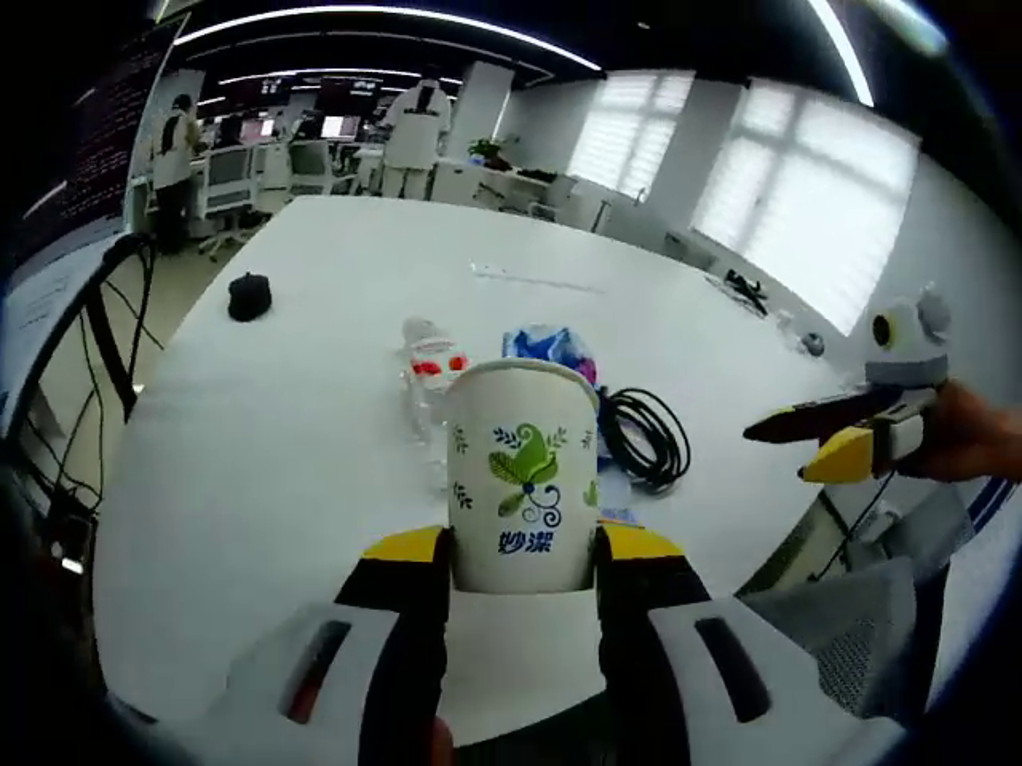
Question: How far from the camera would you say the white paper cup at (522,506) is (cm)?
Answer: 9.6

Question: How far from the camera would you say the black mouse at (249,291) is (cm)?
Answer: 29.4

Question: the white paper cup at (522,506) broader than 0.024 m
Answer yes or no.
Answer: yes

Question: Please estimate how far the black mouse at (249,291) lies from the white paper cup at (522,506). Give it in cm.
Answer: 40.7

